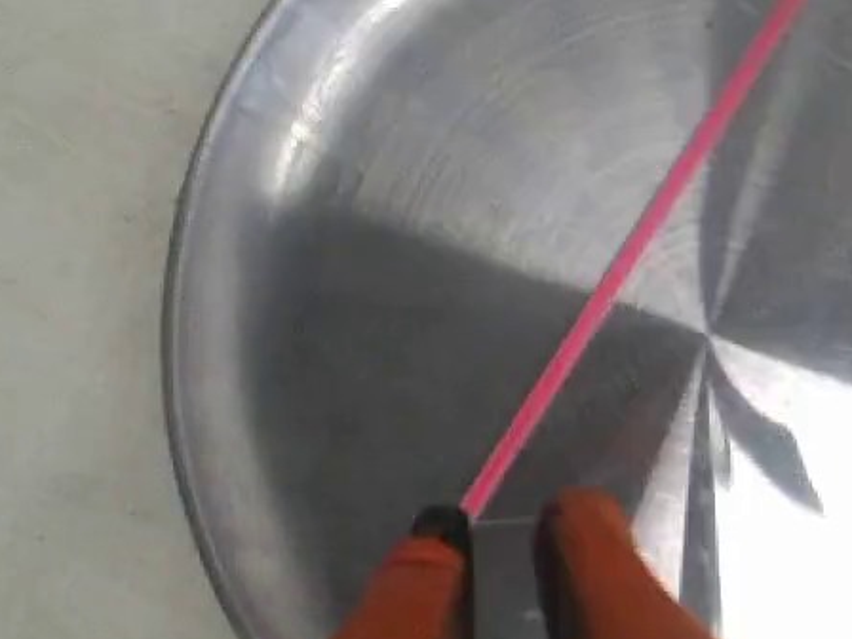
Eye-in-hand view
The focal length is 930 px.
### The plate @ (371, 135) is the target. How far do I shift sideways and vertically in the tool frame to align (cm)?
Move 3.3 cm left and 3.4 cm up.

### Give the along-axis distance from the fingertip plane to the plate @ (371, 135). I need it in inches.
Estimated 5.7 in.

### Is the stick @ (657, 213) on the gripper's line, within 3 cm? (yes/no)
no

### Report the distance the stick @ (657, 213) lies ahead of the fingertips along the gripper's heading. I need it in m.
Roughly 0.125 m ahead of the tips.

